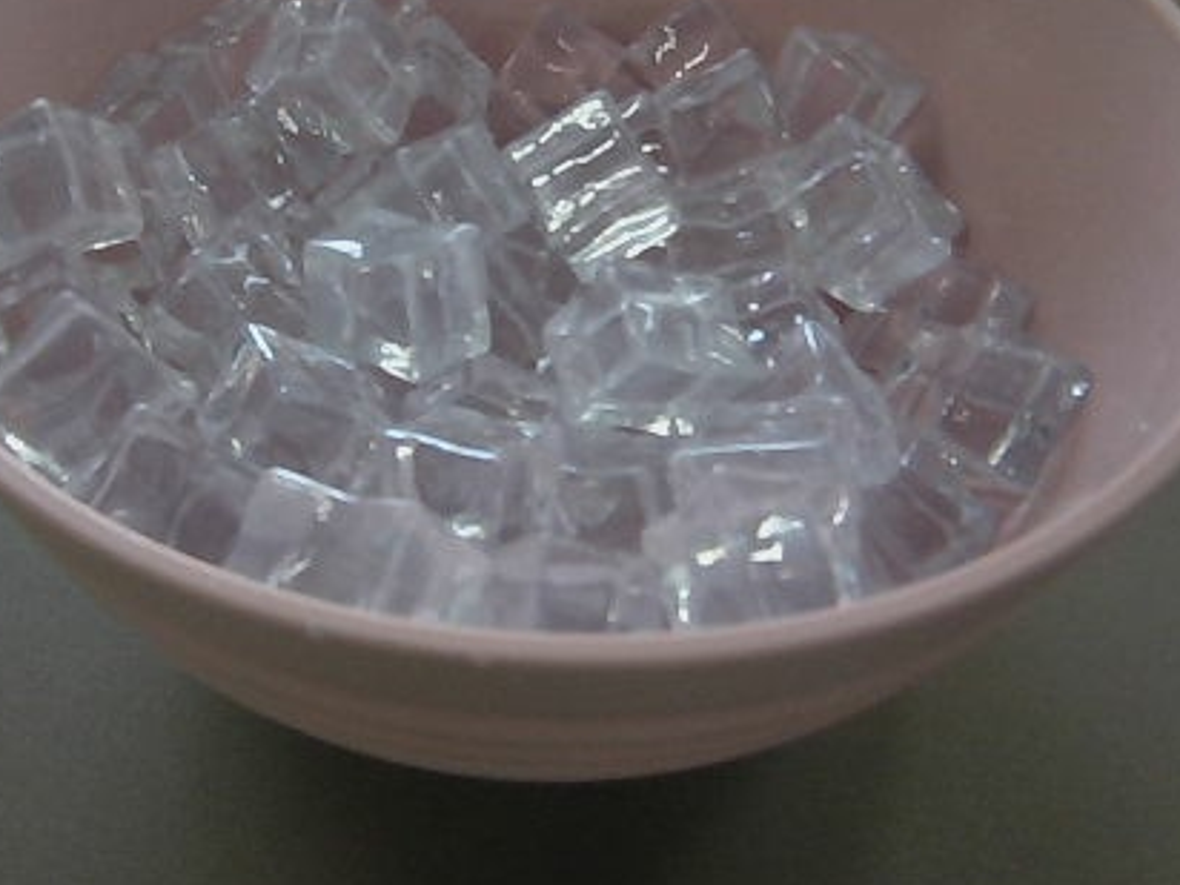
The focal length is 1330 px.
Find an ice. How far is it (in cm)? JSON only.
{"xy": [32, 187], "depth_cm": 20.4}
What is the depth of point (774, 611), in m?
0.163
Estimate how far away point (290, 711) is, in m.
0.166
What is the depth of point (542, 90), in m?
0.266
